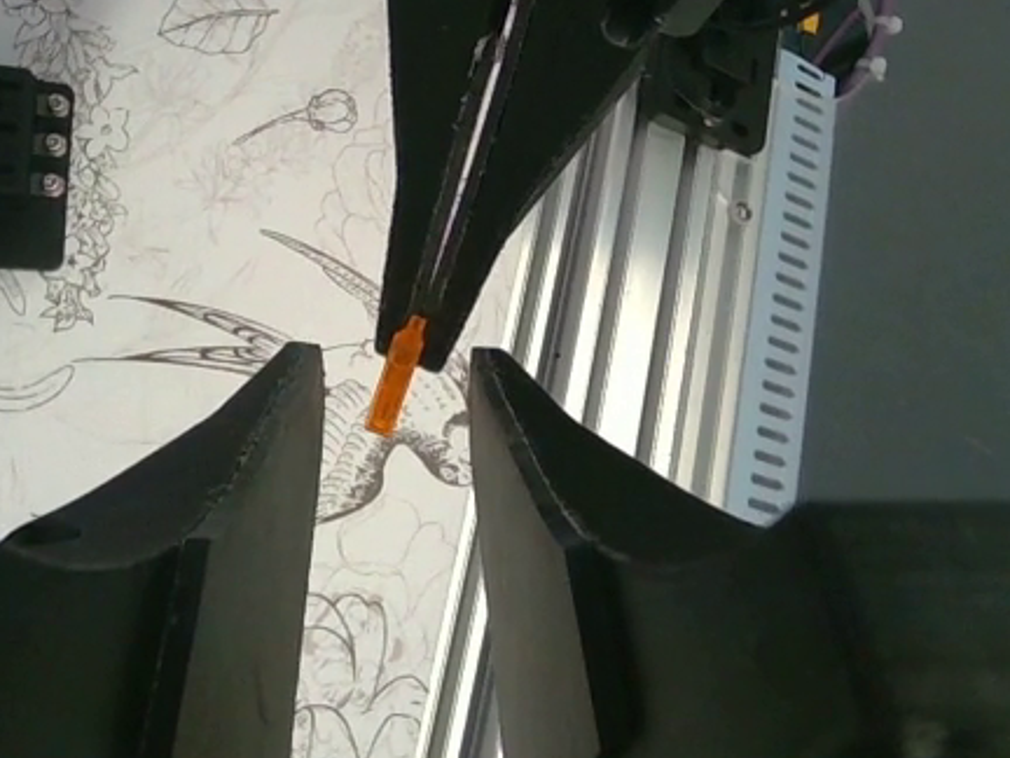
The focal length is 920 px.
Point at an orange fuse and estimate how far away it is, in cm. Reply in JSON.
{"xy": [396, 389], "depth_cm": 15.8}
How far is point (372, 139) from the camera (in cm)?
38.7
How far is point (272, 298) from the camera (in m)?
0.356
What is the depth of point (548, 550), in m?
0.066
